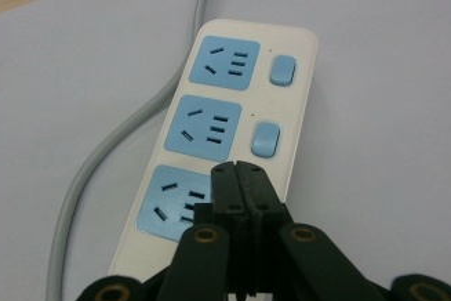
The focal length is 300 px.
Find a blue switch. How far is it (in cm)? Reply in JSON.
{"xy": [265, 144], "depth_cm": 14.6}
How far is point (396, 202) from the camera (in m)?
0.158
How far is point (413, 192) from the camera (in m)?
0.158
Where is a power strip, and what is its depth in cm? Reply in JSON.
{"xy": [237, 105], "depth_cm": 15.7}
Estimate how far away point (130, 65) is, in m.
0.216
